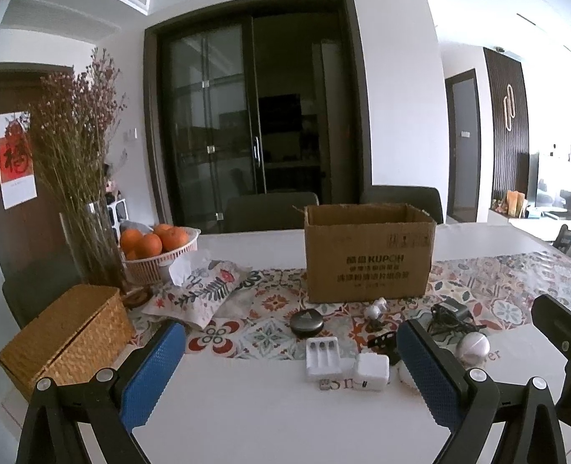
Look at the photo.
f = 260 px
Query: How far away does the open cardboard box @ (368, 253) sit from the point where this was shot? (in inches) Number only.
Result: 16.2
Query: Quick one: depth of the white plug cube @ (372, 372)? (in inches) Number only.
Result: 10.4
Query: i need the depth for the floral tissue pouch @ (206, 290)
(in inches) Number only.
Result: 17.4
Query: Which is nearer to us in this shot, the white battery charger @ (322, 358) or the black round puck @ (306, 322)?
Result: white battery charger
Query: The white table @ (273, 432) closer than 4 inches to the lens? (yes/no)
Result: No.
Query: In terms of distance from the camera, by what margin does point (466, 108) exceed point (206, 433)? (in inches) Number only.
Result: 92.9
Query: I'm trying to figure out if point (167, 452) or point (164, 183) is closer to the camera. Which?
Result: point (167, 452)
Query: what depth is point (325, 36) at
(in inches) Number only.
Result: 59.1
